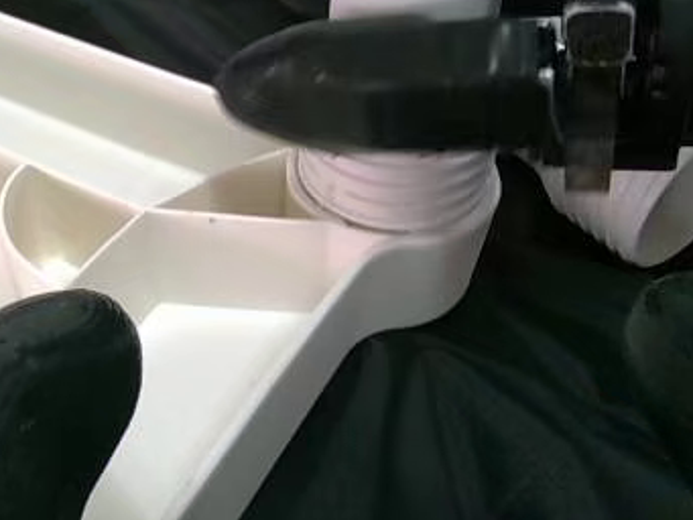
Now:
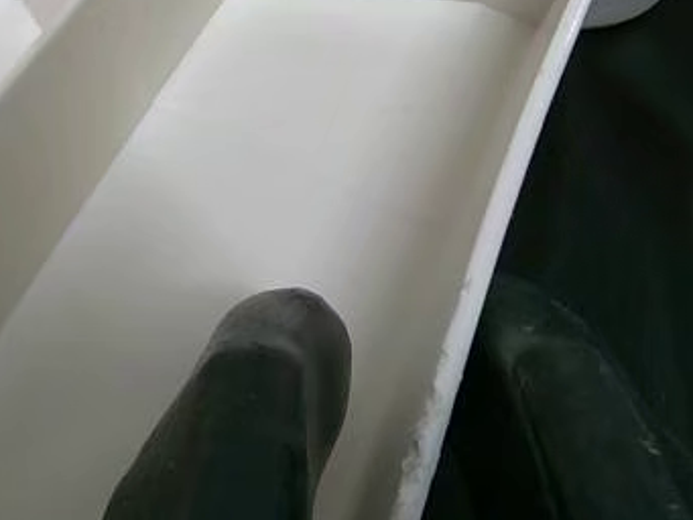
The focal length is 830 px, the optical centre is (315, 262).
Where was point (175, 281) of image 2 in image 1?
out of view
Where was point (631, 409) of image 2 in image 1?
on the gripper
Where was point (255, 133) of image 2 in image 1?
hidden
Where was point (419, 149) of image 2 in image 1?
hidden
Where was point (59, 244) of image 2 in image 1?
out of view
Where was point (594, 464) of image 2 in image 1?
on the gripper
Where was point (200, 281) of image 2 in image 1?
out of view
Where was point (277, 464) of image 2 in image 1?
on the gripper
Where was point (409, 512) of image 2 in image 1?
on the gripper
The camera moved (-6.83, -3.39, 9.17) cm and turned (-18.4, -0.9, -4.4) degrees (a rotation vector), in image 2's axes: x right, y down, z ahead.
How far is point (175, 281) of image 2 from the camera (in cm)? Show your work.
Same point in image 1: out of view, so can't triangulate
Depth ~ 13.7 cm
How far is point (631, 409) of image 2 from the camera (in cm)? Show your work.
Same point in image 1: it moves with the camera, so can't triangulate
Depth ~ 6.8 cm
